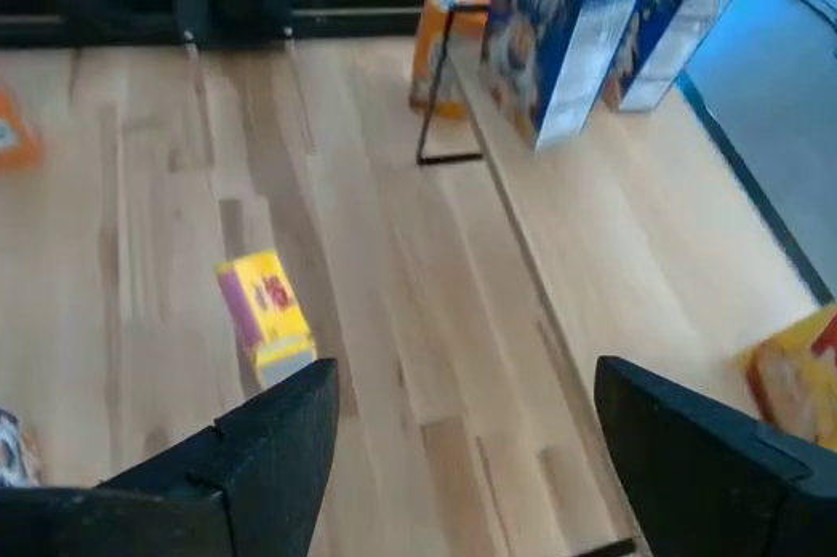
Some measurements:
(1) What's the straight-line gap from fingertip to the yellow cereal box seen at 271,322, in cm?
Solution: 22.8cm
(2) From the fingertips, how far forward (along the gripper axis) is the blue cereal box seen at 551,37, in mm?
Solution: 211mm
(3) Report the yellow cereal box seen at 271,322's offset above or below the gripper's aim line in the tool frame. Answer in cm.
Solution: down by 7.3cm
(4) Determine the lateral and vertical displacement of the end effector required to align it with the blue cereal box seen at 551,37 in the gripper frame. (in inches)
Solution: right by 2.2in / up by 3.3in
